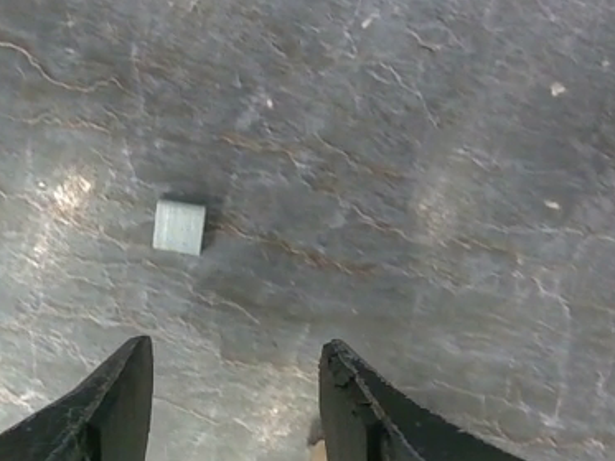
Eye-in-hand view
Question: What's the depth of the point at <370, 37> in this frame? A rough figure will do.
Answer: 6 inches

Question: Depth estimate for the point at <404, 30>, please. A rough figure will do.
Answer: 6 inches

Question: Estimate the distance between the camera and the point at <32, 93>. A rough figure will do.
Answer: 6 inches

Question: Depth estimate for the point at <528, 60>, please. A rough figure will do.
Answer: 6 inches

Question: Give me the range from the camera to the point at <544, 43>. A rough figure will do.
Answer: 6 inches

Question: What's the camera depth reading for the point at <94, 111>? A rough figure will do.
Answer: 6 inches

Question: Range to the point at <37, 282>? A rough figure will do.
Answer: 6 inches

